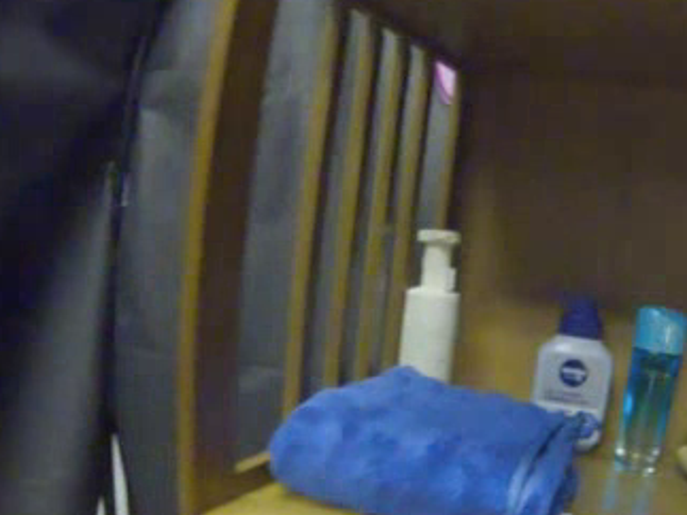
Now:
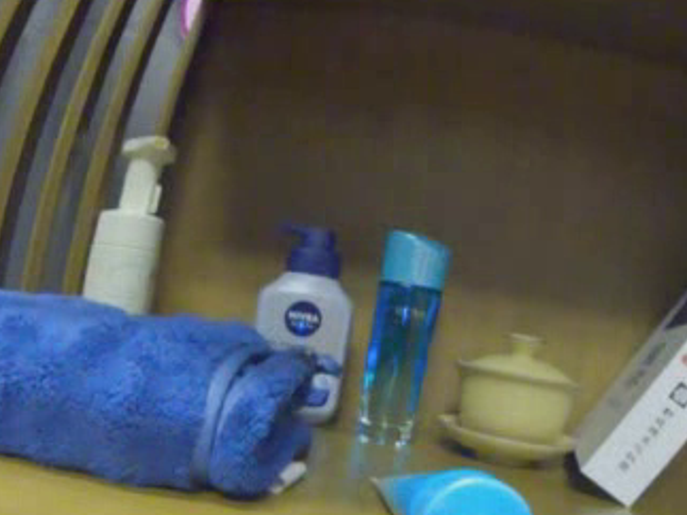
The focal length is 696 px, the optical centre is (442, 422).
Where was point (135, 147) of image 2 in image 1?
[428, 237]
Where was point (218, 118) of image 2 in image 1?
[488, 181]
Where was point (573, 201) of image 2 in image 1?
out of view
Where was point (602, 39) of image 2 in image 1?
out of view
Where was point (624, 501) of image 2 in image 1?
out of view
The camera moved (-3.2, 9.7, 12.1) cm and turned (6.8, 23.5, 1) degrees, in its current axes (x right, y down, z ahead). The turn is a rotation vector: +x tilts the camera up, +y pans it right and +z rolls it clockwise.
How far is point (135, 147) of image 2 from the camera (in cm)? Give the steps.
In image 1: (428, 237)
Lens distortion: too large to triangulate
Estimated depth ≈ 38.8 cm
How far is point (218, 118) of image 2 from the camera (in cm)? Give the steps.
In image 1: (488, 181)
Lens distortion: too large to triangulate
Estimated depth ≈ 49.0 cm
